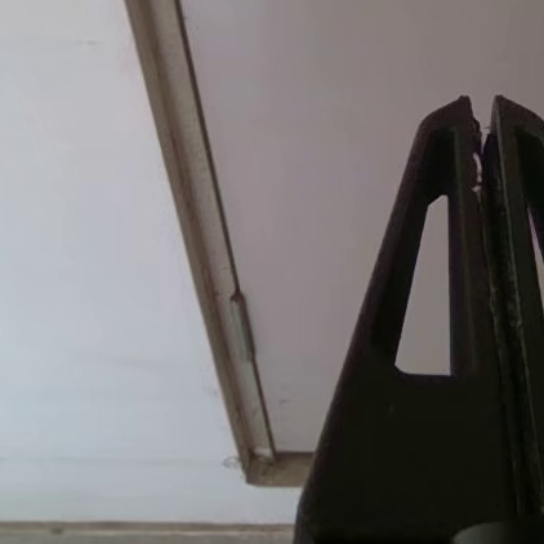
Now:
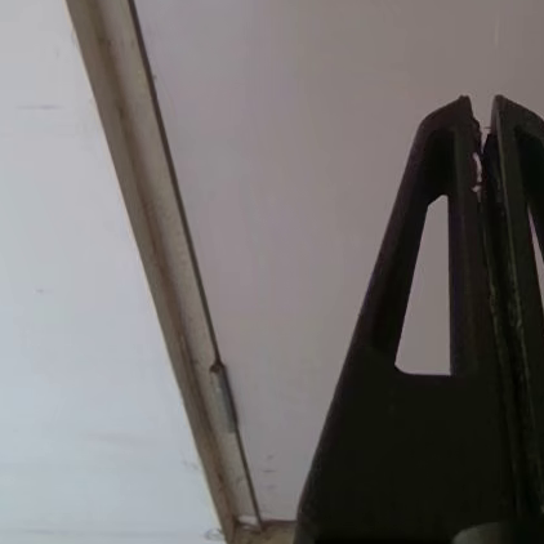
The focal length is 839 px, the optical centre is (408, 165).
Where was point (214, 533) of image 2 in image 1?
[232, 461]
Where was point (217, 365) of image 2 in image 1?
[237, 295]
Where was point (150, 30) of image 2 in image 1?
out of view
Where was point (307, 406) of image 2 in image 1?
[319, 337]
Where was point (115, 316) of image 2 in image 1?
[145, 244]
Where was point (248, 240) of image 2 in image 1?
[266, 173]
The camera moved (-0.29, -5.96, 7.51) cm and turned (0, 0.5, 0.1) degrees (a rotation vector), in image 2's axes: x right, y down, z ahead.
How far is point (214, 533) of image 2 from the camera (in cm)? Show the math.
In image 1: (232, 461)
Lens distortion: small
Corrected for the turn = (232, 461) rotated by (0, -0.5, -0.1) degrees = (225, 462)
Shift in y = 462 - 533 = -71 px
Pixels from centre = 462 - 165 = 297 px
Depth = (focal length * move down - pixels from centre * move ahead) / shift = (839 * (-5.96) - 297 * 7.51) / (-71) = (-5000.44 - 2230.47) / (-71) = -7230.91 / (-71) = 101.8 cm
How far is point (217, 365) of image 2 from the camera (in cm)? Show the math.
In image 1: (237, 295)
Lens distortion: small
Corrected for the turn = (237, 295) rotated by (0, -0.5, -0.1) degrees = (230, 296)
Shift in y = 296 - 365 = -69 px
Pixels from centre = 296 - 165 = 131 px
Depth = (focal length * move down - pixels from centre * move ahead) / shift = (839 * (-5.96) - 131 * 7.51) / (-69) = (-5000.44 - 983.81) / (-69) = -5984.25 / (-69) = 86.7 cm
